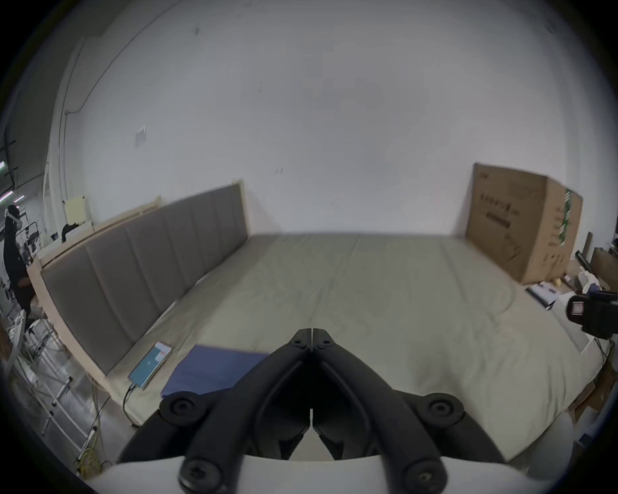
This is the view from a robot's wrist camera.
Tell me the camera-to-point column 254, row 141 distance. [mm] 1022 mm
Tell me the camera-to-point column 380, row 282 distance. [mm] 649 mm
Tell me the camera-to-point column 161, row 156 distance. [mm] 1144 mm
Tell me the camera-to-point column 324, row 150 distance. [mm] 989 mm
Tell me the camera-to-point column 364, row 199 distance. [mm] 1063 mm
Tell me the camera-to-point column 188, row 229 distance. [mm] 690 mm
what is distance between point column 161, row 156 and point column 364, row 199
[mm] 1627 mm
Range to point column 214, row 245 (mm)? 865 mm
